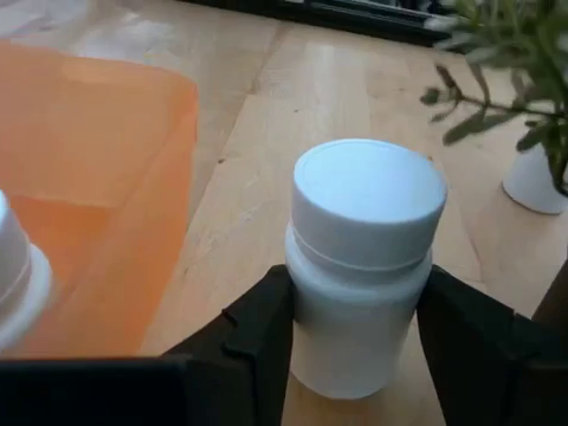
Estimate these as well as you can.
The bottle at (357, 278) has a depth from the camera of 8.5 cm.
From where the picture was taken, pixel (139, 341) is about 13.5 cm away.
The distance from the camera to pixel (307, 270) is 9.0 cm.
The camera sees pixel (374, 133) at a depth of 27.7 cm.
